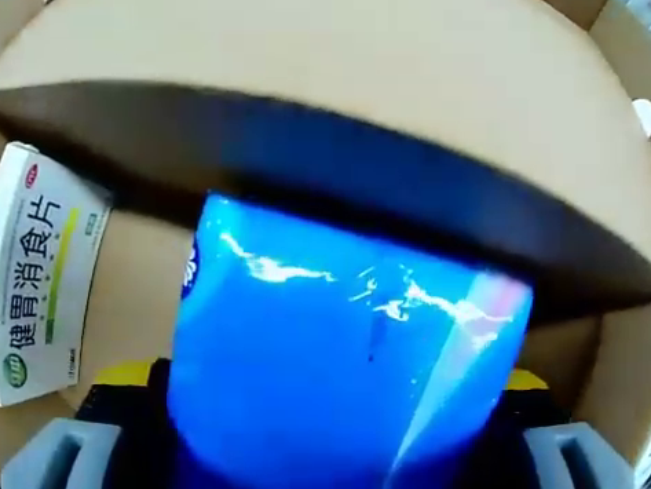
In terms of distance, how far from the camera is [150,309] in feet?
0.376

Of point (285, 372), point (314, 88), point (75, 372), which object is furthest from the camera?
point (75, 372)

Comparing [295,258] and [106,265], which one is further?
[106,265]

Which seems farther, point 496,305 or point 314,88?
point 496,305

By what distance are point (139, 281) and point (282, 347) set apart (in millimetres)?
93

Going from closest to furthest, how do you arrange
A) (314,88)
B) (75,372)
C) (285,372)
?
(314,88) → (285,372) → (75,372)

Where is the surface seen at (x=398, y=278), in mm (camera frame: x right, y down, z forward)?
(17, 8, 66)

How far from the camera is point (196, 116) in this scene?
4.2 cm

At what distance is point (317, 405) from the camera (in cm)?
6.3

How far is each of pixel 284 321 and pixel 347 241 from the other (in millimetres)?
24

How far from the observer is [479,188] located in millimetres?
40

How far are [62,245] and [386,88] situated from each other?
0.137 metres

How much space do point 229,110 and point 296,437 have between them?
0.073 metres

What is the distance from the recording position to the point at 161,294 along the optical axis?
116mm

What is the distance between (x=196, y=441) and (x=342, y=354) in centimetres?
4.8

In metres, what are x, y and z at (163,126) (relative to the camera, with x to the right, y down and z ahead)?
(-0.032, -0.024, 0.048)

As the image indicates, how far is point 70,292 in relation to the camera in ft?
0.323

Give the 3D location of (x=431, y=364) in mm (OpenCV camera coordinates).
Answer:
(26, 29, 63)

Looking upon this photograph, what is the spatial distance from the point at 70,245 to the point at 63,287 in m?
0.020

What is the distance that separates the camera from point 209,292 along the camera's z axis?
67mm

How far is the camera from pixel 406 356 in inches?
2.52

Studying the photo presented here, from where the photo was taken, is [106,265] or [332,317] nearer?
[332,317]

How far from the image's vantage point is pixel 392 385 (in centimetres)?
6.3
